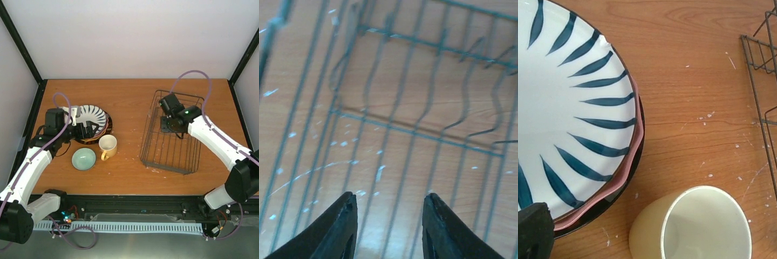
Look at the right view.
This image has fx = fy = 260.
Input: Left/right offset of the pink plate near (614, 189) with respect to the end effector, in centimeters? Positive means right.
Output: -4.7
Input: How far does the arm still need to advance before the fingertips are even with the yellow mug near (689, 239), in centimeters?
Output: 12.2
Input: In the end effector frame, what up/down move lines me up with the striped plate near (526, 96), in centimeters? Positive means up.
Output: +0.5
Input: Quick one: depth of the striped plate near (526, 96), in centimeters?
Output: 20.6
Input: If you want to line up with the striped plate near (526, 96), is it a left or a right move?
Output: left
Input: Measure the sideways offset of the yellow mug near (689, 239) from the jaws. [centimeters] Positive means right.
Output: +1.7
